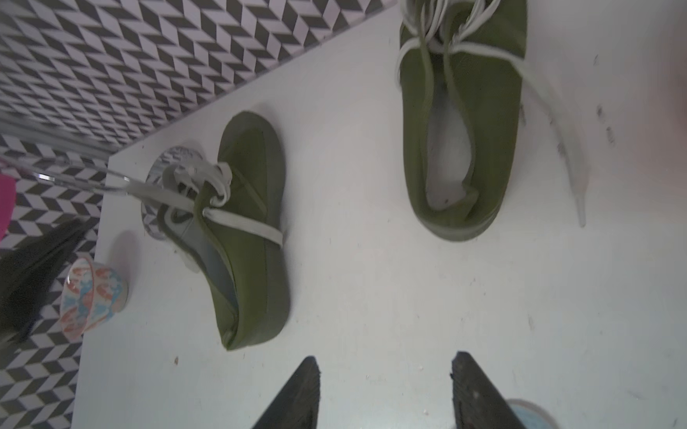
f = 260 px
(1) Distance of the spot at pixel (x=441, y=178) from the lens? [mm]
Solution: Estimated at 228 mm.
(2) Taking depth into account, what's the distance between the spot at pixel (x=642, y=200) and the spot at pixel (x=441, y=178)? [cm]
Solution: That's roughly 13.2 cm.
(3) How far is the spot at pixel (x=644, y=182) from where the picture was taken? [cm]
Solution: Around 16.3 cm.
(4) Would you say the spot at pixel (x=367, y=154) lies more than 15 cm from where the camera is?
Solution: Yes
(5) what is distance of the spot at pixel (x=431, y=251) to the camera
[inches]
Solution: It's 8.9 in away.
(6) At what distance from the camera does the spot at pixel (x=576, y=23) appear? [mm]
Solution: Its depth is about 197 mm.
